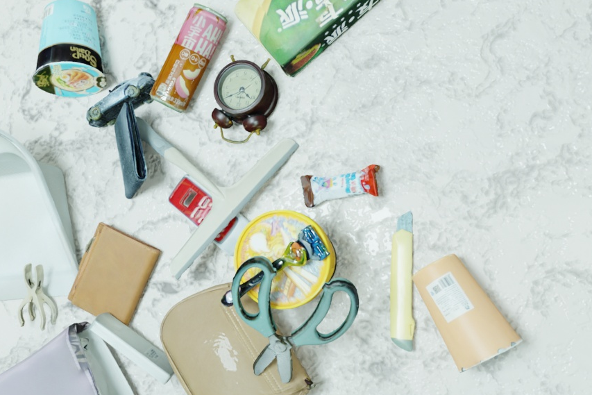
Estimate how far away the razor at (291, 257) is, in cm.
74.3
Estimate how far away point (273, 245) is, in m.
0.746
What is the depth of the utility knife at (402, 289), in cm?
79.8
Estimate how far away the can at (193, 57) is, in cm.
91.1
